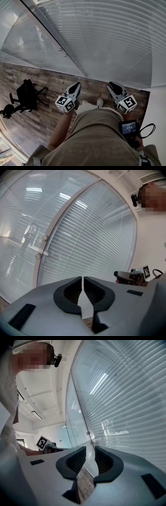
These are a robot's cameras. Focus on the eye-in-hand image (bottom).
[request] How far from the camera would you say the spot at (47, 406) is? Use centimetres. Number only.
[reply] 305
[request] Taking the spot at (88, 397) as the closer one, how much farther is the spot at (70, 427)? Use centimetres. Number only.
[reply] 116
[request] Estimate the distance from the camera to the spot at (87, 466). Use centimetres. Number only.
[reply] 100
[request] closer to camera: the spot at (91, 431) or the spot at (72, 428)?
[reply] spot at (91, 431)
[request] Where along the depth axis is the spot at (73, 420), counting from the camera? Use centimetres. Number only.
[reply] 110
